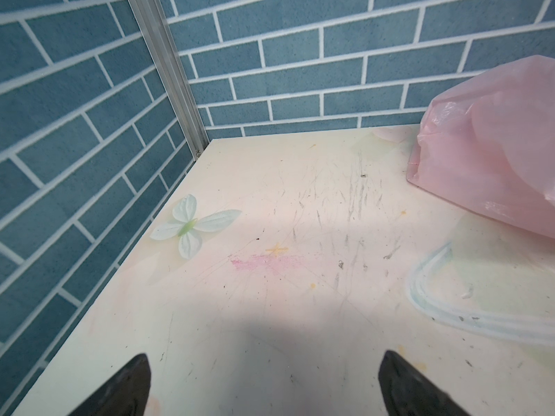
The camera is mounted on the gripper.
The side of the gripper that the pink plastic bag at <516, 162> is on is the right.
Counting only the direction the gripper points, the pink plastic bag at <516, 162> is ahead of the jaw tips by 0.130 m.
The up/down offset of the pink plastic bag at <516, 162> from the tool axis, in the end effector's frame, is 0.047 m up.
